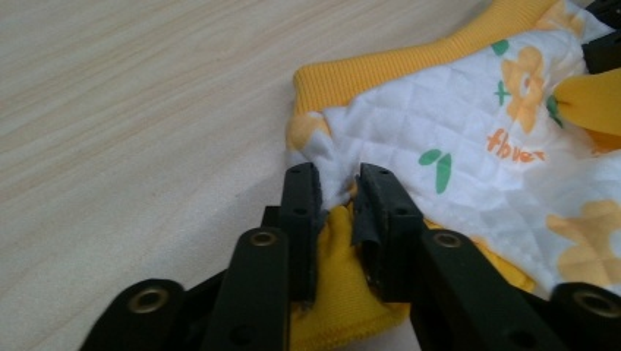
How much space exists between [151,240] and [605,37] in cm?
18.8

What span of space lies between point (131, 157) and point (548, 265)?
0.13 metres

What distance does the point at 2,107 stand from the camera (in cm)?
11.9

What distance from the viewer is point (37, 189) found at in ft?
0.36

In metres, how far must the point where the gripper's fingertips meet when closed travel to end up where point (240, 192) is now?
0.04

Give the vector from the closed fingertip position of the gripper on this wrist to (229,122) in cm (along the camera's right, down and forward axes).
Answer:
(-4.2, -2.9, 1.1)

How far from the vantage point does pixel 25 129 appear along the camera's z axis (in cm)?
11.7

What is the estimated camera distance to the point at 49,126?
0.12 metres

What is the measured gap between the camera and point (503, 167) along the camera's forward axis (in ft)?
0.32

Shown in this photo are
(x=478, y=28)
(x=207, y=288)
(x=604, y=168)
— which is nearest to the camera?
(x=207, y=288)

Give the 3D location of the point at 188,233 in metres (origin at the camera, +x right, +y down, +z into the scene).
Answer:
(-0.042, 0.020, 0.108)

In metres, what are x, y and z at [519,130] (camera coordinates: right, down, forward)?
(0.073, -0.016, 0.110)

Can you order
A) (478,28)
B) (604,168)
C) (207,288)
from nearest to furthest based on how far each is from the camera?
1. (207,288)
2. (604,168)
3. (478,28)

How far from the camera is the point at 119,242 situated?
4.15 inches

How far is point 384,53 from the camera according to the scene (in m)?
0.11

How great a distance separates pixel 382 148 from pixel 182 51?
9.9cm

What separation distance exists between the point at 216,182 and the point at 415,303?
0.08m

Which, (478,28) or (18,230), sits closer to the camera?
(18,230)

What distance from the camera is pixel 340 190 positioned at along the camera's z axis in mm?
90

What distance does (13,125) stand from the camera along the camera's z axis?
0.384 ft

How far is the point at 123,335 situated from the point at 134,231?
65 mm

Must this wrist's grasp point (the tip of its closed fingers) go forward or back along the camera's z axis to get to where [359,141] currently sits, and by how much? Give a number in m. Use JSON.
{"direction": "back", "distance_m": 0.022}

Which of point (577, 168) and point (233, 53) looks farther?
point (233, 53)

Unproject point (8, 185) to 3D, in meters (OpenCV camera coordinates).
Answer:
(-0.105, 0.003, 0.109)

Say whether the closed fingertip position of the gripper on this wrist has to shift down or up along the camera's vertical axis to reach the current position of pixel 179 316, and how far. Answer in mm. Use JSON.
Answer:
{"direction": "down", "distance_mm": 17}

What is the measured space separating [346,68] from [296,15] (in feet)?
0.21

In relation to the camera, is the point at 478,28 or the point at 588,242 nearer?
the point at 588,242
